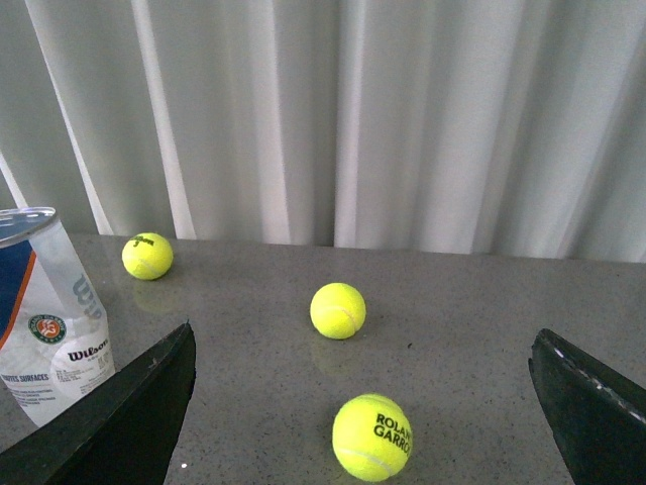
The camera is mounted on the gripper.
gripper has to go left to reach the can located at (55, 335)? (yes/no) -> yes
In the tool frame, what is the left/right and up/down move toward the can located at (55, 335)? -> 20.7 cm left / 13.5 cm down
